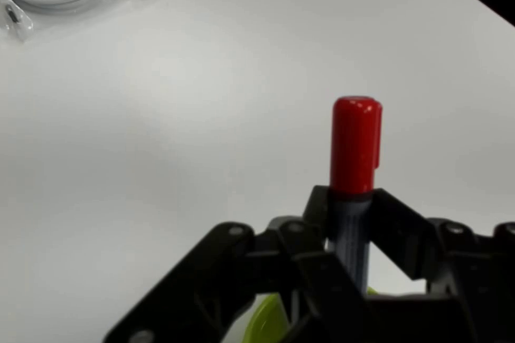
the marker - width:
0.017m.
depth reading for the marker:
0.148m.
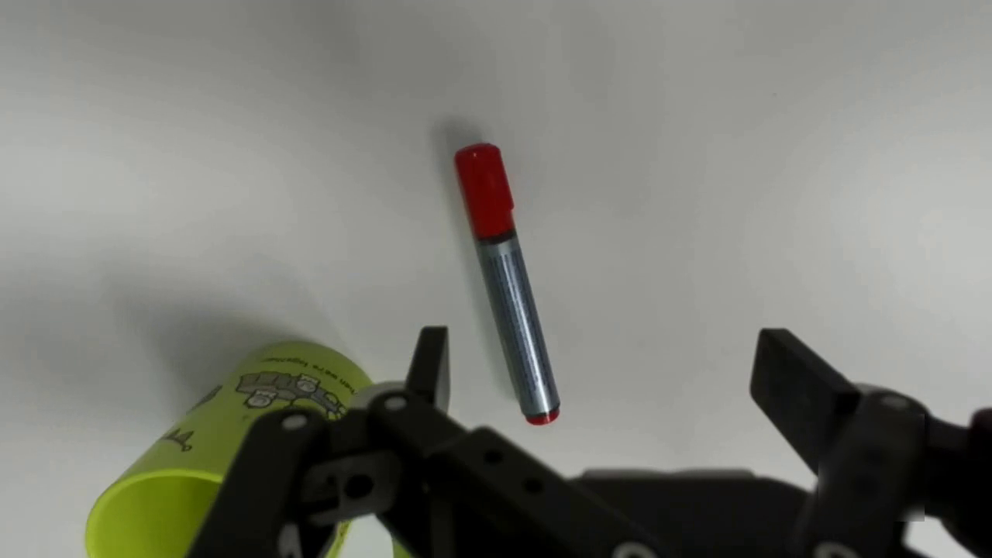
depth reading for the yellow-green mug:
0.227m.
